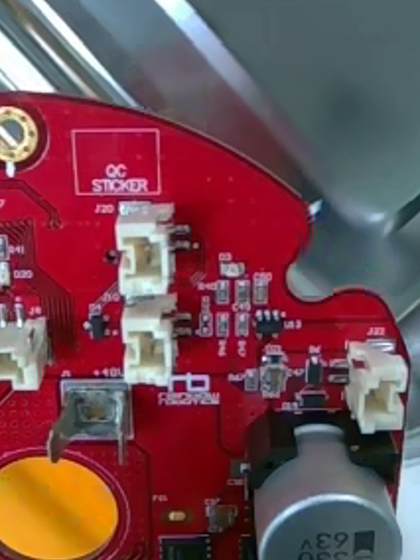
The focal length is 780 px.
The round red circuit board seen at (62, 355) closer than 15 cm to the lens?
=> Yes
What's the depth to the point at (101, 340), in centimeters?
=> Along the camera's viewing axis, the point at (101, 340) is 10.0 cm out.
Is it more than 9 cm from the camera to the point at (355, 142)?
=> Yes
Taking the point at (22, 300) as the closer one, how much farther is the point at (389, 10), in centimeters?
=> Behind the point at (22, 300), at a greater camera distance, sits the point at (389, 10), by 11.7 cm.
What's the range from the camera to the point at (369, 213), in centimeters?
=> The camera sees the point at (369, 213) at a depth of 23.0 cm.
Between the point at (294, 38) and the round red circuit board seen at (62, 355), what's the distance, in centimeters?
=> From the point at (294, 38) to the round red circuit board seen at (62, 355) it is 14.6 cm.
